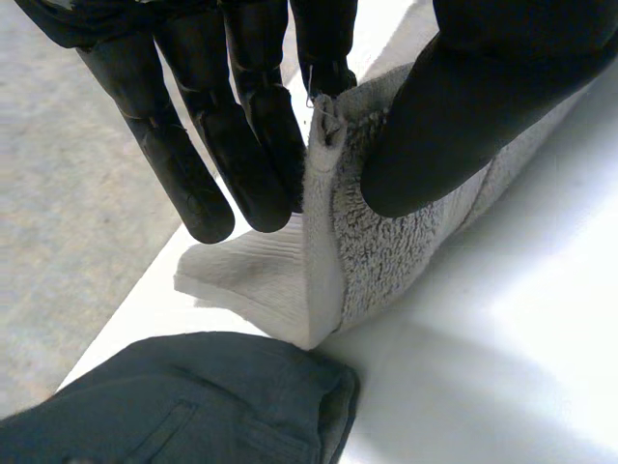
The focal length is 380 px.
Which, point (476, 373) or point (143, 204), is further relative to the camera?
point (143, 204)

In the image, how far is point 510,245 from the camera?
20.4cm

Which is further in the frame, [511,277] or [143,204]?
[143,204]

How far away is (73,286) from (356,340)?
54.1 cm

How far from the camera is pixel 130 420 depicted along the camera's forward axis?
22.6 cm

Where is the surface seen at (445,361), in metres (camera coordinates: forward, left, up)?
(0.189, -0.068, -0.063)

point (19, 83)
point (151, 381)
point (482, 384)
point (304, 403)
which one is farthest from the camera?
point (19, 83)

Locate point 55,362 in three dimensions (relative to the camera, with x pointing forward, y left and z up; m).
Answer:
(0.588, 0.398, -0.198)

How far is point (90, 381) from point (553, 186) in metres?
0.331

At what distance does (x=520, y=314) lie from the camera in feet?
0.585

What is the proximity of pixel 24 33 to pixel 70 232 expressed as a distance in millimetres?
288

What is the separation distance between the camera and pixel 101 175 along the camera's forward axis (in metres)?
0.603

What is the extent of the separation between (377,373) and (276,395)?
58mm

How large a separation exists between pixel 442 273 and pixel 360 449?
0.346 feet

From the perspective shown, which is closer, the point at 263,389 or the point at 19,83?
the point at 263,389

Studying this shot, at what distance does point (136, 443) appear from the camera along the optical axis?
21.3 cm

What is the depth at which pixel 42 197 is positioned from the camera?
22.06 inches

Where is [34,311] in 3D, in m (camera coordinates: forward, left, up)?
(0.567, 0.416, -0.116)

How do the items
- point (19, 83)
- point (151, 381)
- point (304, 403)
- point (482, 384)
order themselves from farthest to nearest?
point (19, 83), point (151, 381), point (304, 403), point (482, 384)

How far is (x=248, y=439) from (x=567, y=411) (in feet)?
0.510

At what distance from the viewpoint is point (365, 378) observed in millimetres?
213

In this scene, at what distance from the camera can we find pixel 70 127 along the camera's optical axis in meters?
0.572

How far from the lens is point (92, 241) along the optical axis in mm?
603
